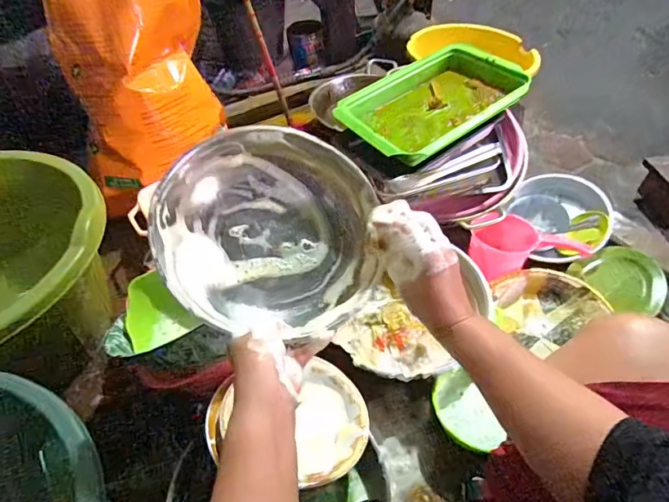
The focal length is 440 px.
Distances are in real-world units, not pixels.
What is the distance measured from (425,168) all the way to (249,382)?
2.317ft

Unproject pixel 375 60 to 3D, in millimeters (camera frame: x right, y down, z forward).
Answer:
(140, -653, 1498)

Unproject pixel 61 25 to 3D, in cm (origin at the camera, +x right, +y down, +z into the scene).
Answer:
(-56.4, -46.7, 90.4)

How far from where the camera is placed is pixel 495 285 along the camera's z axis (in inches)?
37.66

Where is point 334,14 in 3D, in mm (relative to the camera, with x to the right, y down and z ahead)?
(1, -814, 1507)

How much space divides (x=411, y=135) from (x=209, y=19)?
0.887 metres

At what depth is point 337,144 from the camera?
1209 mm

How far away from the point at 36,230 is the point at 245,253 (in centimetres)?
78.0

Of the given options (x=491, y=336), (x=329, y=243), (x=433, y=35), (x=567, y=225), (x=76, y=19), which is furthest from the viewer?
(x=433, y=35)

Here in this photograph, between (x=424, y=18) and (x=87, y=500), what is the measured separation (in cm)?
166.7

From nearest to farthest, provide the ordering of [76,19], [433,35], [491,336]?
[491,336] < [76,19] < [433,35]

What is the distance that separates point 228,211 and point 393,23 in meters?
1.373

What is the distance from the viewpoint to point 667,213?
45.23 inches

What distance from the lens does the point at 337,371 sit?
0.744 meters

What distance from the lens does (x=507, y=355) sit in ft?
1.351

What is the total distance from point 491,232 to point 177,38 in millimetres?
849

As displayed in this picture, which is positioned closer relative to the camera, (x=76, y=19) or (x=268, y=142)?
(x=268, y=142)

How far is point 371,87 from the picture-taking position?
3.564 ft

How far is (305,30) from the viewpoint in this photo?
1.601m

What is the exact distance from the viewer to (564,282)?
2.998 feet

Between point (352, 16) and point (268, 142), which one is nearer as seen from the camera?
point (268, 142)

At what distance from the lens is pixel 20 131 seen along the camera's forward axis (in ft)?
3.896

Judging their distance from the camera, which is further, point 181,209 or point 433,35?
point 433,35
